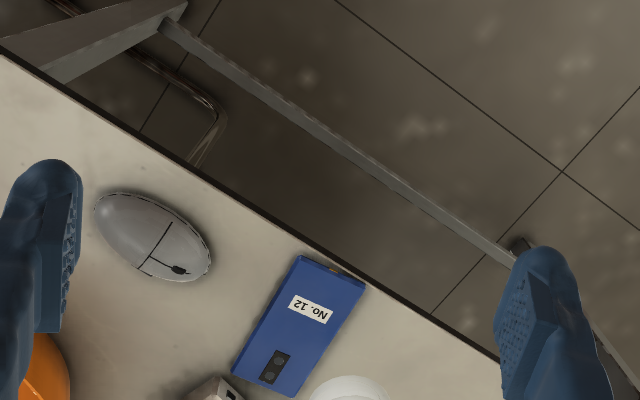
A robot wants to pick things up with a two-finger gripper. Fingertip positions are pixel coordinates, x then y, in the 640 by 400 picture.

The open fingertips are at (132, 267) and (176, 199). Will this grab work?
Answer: Yes

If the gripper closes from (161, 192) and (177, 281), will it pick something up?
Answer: Yes

